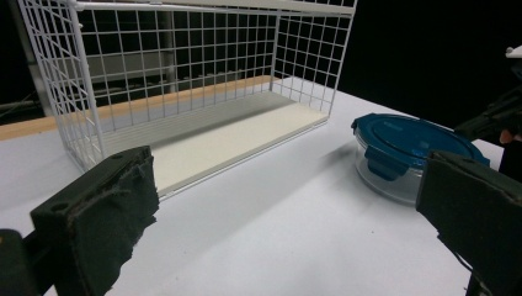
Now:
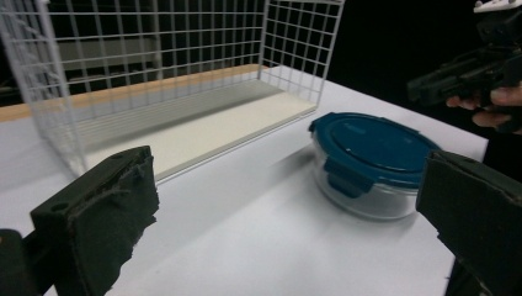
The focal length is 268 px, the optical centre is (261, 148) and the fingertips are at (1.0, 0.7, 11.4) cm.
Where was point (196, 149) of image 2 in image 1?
[212, 159]
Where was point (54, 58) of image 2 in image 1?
[84, 75]
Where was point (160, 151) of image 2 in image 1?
[177, 160]
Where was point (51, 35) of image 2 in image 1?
[82, 54]
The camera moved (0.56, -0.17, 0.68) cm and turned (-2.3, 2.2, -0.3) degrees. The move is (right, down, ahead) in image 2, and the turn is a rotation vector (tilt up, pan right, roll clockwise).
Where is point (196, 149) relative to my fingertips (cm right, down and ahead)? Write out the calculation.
Same point in image 1: (212, 159)
Lens distortion: small
With the camera's turn undone = (212, 159) rotated by (2.3, -2.2, 0.3) degrees = (201, 148)
Disparity in x = 201 - 196 = 5 px, too small to triangulate
Depth by eye ≈ 33.5 cm
Right of the camera = (x - centre x) × depth / focal length = (196 - 261) × 33.5 / 268 = -8.1 cm
Down from the camera = (y - centre y) × depth / focal length = (149 - 148) × 33.5 / 268 = 0.1 cm
From the fingertips = (right, down, depth) - fingertips = (-8.1, 0.1, 33.5) - (1.0, 0.7, 11.4) = (-9.1, -0.6, 22.1) cm
Would closing now pinch that exact spot? no
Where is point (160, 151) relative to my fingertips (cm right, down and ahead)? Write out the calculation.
Same point in image 1: (177, 160)
Lens distortion: small
With the camera's turn undone = (177, 160) rotated by (2.3, -2.2, 0.3) degrees = (166, 149)
Disparity in x = 166 - 160 = 6 px, too small to triangulate
Depth by eye ≈ 32.1 cm
Right of the camera = (x - centre x) × depth / focal length = (160 - 261) × 32.1 / 268 = -12.1 cm
Down from the camera = (y - centre y) × depth / focal length = (151 - 148) × 32.1 / 268 = 0.4 cm
From the fingertips = (right, down, depth) - fingertips = (-12.1, 0.4, 32.1) - (1.0, 0.7, 11.4) = (-13.1, -0.3, 20.7) cm
Would closing now pinch that exact spot? no
